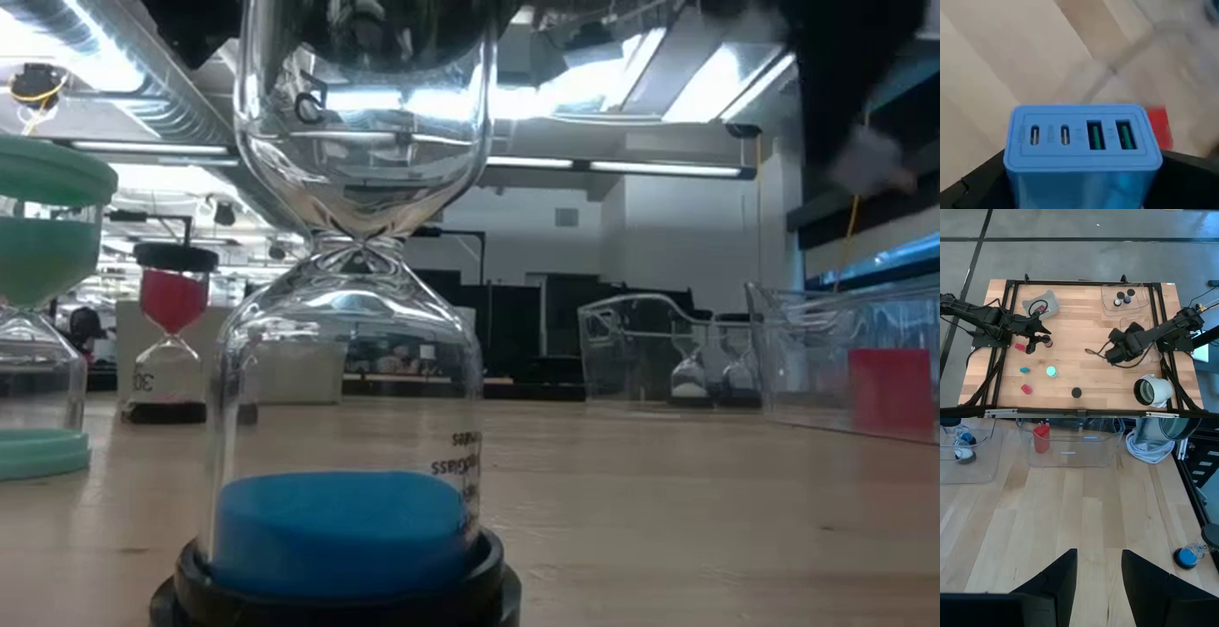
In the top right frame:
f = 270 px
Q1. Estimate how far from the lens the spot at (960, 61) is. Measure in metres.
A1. Estimated at 0.232 m.

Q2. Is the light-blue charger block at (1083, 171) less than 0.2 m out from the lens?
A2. yes

